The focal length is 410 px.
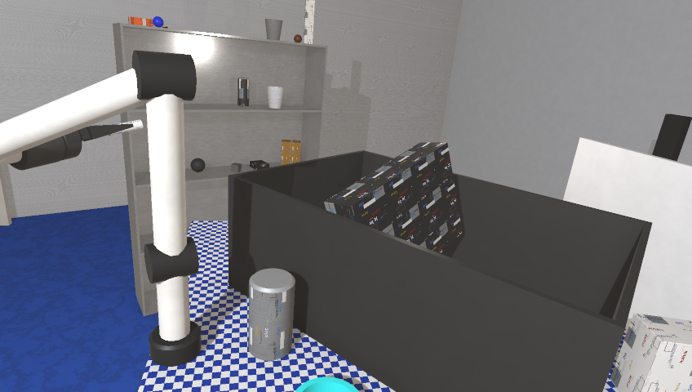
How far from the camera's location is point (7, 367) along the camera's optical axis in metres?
1.537

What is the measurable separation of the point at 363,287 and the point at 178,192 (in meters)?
0.275

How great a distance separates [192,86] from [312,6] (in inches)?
64.65

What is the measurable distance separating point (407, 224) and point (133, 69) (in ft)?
1.526

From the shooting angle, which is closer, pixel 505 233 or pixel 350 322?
pixel 350 322

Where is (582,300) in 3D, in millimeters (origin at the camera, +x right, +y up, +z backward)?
(439, -195, -762)

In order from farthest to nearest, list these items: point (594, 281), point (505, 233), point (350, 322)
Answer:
point (505, 233), point (594, 281), point (350, 322)

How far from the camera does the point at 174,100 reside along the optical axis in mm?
470

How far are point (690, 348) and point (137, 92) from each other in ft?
2.485

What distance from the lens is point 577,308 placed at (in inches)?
15.87

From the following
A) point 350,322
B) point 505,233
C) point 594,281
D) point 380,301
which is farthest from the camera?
point 505,233

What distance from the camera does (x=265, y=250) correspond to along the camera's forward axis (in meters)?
0.696

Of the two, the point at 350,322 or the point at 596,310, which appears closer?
the point at 350,322

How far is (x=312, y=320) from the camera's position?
653 mm

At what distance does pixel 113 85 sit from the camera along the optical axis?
46.7 cm

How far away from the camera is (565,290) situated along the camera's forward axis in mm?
777

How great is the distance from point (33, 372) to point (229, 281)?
1.290 meters

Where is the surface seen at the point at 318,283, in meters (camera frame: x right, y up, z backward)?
(-0.042, -0.134, -0.628)

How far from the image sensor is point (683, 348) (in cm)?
53.5

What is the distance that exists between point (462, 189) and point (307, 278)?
0.407m

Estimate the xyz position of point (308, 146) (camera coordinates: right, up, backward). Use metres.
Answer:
(-0.203, 0.271, -2.245)

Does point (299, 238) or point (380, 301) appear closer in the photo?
point (380, 301)

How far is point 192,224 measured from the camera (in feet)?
3.409
